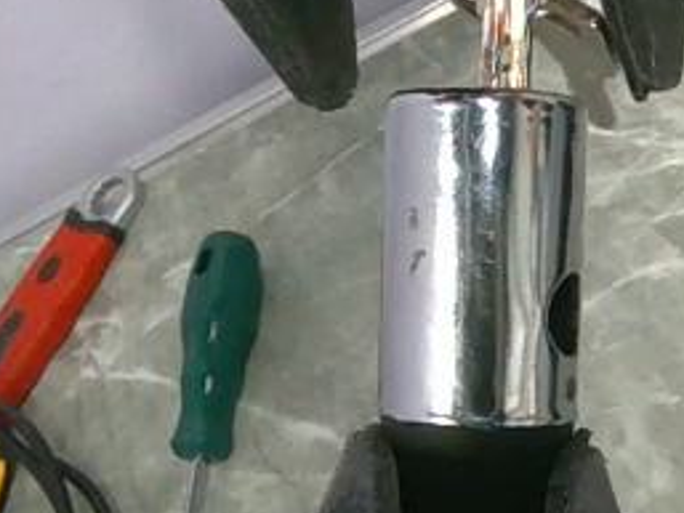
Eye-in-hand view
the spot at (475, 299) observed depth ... 129 millimeters
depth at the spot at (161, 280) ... 498 millimeters
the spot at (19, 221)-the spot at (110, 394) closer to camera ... The spot at (110, 394)
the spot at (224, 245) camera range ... 445 millimeters
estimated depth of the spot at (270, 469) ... 416 millimeters
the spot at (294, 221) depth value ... 469 millimeters
